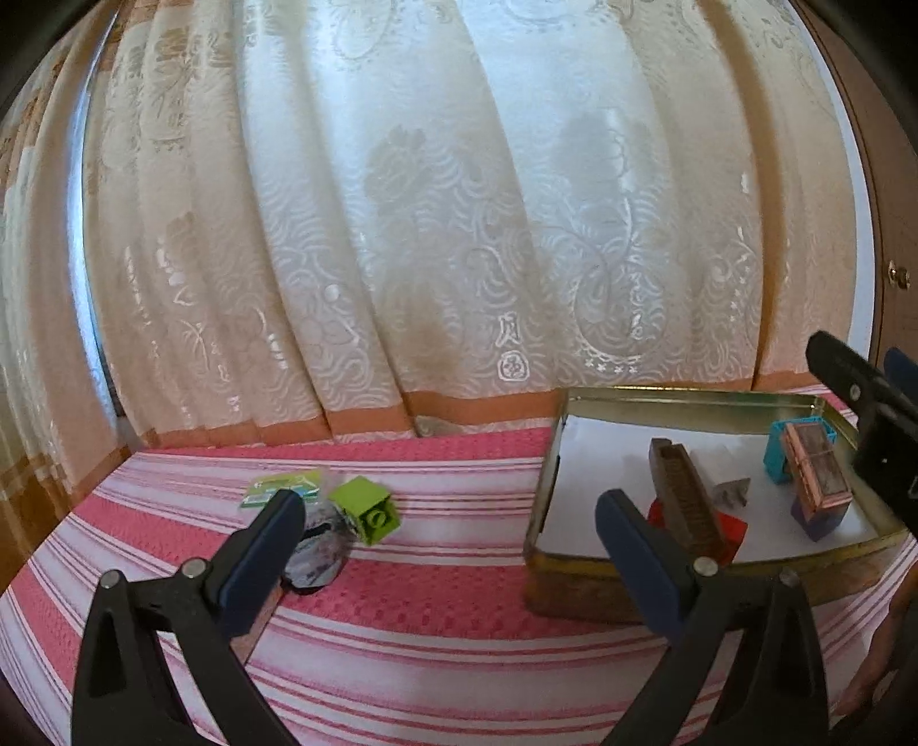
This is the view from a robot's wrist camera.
nearer to lens (the pink striped cloth near (436, 580) / the gold tin near (677, 395)):
The pink striped cloth.
the crumpled grey wrapper near (315, 559) distance from lens:
19 cm.
longest extent of the green block near (368, 511):
5 cm.
distance the pink striped cloth near (436, 580) to the gold tin near (677, 395):
26 cm.
